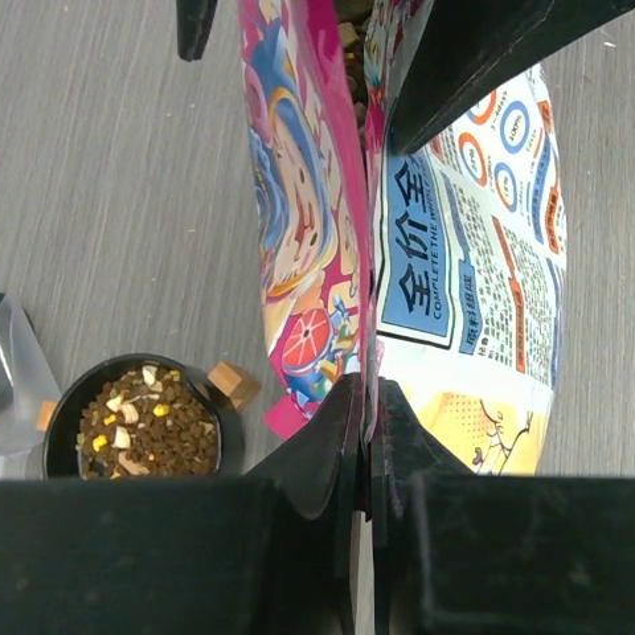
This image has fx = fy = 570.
measured depth of the black bowl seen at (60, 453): 39.5 centimeters
the black bowl left-right offset from the jaws: left: 21.5 centimeters
